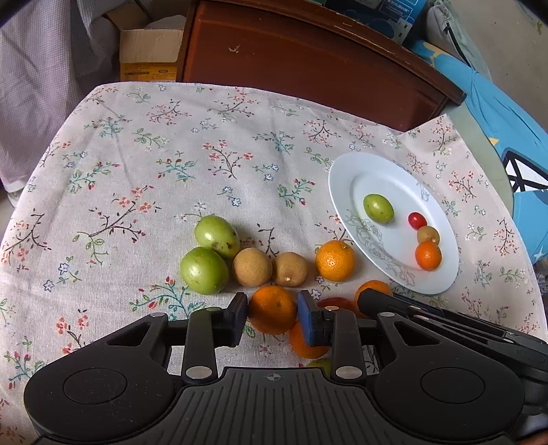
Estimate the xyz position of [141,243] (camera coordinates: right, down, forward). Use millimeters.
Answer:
(-100, 5, 174)

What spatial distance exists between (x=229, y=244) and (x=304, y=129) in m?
0.226

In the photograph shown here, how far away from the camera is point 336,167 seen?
28.0 centimetres

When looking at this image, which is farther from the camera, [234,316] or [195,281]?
[195,281]

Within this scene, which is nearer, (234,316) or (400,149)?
(234,316)

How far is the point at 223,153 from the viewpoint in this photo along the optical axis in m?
0.255

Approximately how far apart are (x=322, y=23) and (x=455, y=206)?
1.147 feet

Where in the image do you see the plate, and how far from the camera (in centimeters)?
[384, 171], 32.4 centimeters

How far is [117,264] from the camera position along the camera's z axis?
0.158 metres

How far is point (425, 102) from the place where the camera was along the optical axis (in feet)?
1.166

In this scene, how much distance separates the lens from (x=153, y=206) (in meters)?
0.194

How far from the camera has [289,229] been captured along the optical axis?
0.224 m

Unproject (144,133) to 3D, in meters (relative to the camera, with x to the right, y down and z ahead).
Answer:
(-0.141, -0.112, 0.237)

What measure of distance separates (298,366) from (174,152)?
224 mm

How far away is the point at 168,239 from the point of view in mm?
184

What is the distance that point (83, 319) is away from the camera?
12.8 centimetres

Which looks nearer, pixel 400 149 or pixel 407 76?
pixel 407 76

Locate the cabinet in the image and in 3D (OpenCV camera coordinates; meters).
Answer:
[308,58], at (0.048, -0.251, 0.296)

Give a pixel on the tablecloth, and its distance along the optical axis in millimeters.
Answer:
(144, 178), 206 millimeters

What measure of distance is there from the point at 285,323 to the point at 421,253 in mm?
183
